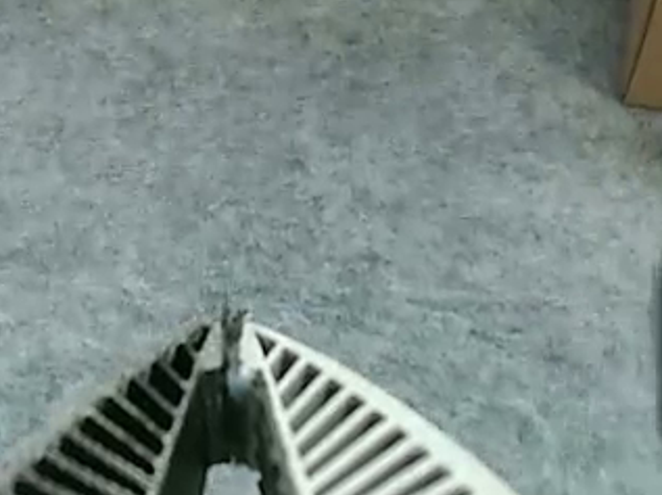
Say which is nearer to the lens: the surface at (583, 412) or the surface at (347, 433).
the surface at (347, 433)
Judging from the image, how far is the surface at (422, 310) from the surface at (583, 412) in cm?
4.6 cm
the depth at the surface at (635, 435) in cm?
22.5 cm
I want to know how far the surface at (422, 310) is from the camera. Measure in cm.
24.6 cm
